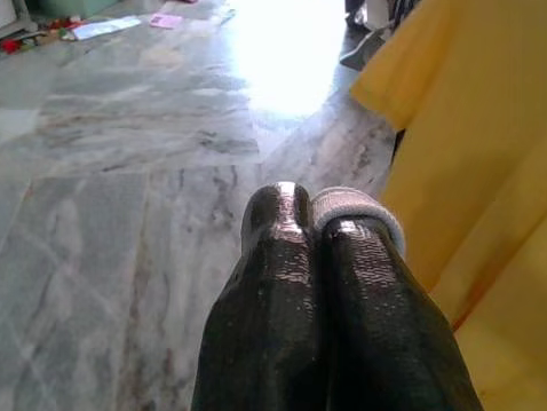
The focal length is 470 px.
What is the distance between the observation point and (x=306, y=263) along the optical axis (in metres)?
0.069

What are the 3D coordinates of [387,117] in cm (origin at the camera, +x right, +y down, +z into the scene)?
(14.3, -11.1, 57.7)

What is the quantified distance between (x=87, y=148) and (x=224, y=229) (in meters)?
0.495

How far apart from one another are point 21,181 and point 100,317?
489 mm

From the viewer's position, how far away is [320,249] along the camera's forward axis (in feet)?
0.244

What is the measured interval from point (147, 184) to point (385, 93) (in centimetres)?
80.3

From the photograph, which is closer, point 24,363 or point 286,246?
point 286,246

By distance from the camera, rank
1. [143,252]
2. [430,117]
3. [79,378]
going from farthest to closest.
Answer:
[143,252]
[79,378]
[430,117]

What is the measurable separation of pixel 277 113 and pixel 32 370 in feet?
3.151

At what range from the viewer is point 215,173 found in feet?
4.108

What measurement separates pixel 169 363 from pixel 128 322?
4.89 inches

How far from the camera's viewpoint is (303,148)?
1.353 m

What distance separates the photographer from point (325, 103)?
5.039 ft

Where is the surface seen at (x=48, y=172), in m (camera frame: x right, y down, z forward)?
(-0.589, -0.088, 1.224)

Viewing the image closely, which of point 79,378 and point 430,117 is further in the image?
point 79,378

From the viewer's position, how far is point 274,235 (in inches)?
2.93

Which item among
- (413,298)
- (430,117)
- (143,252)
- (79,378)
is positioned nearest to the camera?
(413,298)

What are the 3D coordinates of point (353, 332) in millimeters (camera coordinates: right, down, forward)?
(11, 17, 62)

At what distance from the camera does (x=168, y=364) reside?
87.8cm

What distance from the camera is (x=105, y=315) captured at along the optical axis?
0.940m

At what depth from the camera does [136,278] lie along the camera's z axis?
100.4 cm

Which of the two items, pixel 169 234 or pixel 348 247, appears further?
pixel 169 234

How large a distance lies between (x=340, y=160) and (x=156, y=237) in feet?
1.832
